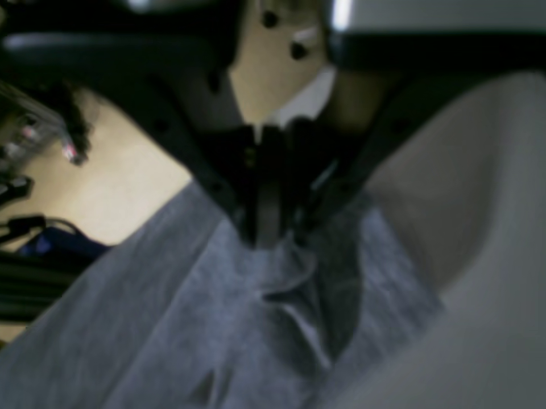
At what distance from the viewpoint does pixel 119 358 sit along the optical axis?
0.723ft

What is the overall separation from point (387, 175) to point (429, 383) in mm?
122

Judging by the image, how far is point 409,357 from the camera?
0.158 metres

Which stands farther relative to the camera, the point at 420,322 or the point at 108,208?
the point at 108,208

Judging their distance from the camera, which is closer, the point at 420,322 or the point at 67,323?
the point at 420,322

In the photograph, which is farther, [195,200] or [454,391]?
[195,200]

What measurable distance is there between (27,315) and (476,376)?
17.98 inches

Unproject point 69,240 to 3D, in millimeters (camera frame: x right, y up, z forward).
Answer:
(-285, -51, 434)

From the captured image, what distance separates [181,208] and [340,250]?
140 mm

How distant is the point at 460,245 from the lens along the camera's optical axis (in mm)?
171

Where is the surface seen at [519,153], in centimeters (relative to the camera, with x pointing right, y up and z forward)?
(14.9, 3.1, 18.1)

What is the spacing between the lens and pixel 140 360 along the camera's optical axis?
19.7 centimetres

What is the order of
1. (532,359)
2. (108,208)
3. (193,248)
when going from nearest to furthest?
(532,359)
(193,248)
(108,208)

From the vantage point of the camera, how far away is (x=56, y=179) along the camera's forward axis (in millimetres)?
1592

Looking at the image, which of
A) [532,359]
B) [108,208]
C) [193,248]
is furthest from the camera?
[108,208]

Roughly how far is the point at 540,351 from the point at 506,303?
0.024 m

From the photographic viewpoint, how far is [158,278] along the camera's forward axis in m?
0.236

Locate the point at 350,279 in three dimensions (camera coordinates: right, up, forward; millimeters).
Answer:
(46, -45, 174)

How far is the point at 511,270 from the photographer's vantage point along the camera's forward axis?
0.158 meters

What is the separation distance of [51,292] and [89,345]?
20.9 centimetres

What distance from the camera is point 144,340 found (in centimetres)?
22.0

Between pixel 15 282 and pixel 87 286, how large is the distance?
180 millimetres

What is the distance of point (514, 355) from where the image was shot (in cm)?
14.3
